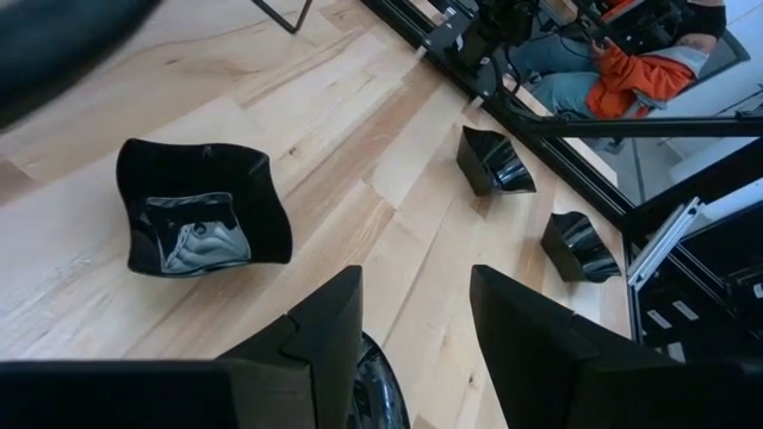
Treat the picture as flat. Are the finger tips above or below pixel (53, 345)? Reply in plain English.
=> In the picture, the finger tips are above pixel (53, 345).
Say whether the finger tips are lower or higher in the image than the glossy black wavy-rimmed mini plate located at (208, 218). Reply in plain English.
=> In the image, the finger tips appear lower than the glossy black wavy-rimmed mini plate located at (208, 218).
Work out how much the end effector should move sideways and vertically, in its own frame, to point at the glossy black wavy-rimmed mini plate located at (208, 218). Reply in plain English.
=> The gripper should go 12.6 centimetres to the left and 3.1 centimetres down.
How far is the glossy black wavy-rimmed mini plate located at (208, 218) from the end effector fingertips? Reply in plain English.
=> 19.0 centimetres in a straight line.
